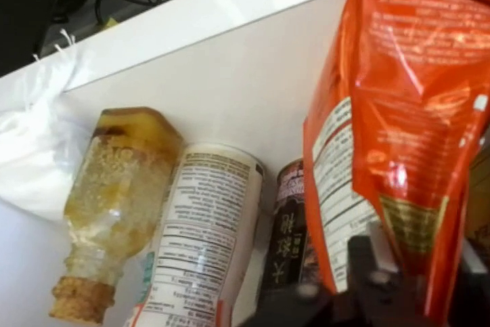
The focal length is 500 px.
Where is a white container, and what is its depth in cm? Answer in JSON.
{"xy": [196, 244], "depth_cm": 27.3}
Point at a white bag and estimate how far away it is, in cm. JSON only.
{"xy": [26, 156], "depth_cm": 28.9}
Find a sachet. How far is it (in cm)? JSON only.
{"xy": [426, 96], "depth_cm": 15.8}
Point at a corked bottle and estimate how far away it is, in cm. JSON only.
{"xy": [114, 191], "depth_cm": 26.2}
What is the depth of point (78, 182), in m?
0.269
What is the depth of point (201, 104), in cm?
26.5
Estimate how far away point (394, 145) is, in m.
0.159
